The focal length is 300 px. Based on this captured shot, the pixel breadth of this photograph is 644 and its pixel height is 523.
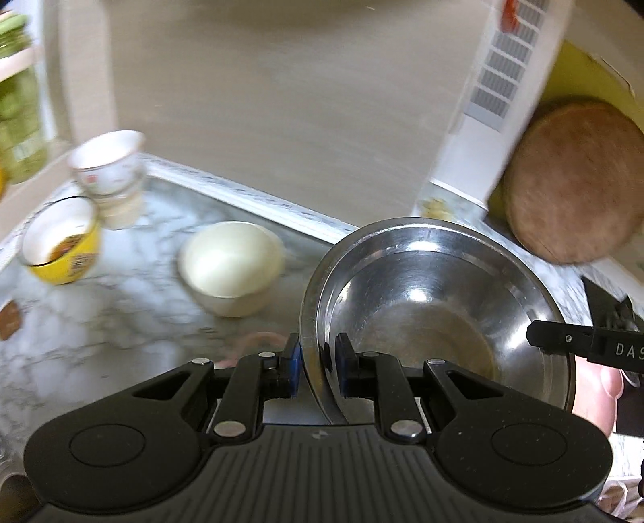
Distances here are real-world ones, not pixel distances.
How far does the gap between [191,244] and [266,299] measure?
0.106m

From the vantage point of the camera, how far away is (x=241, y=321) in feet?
1.095

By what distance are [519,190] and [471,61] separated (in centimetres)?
36.0

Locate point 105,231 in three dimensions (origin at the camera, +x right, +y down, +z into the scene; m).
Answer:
(-0.329, -0.056, 0.380)

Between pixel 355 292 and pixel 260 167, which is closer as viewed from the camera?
pixel 355 292

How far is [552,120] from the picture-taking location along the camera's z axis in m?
0.335

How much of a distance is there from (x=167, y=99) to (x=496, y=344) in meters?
0.450

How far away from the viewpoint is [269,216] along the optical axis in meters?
0.376

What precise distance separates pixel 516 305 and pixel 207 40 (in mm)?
387

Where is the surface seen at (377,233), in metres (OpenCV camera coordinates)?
(0.036, -0.021, 0.182)

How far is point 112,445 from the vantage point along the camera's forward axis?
0.150 ft

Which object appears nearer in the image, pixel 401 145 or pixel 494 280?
pixel 494 280

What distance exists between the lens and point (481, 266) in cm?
19.3

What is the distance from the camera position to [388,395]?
74 mm

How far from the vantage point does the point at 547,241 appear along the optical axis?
1.640 feet

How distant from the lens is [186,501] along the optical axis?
0.121ft
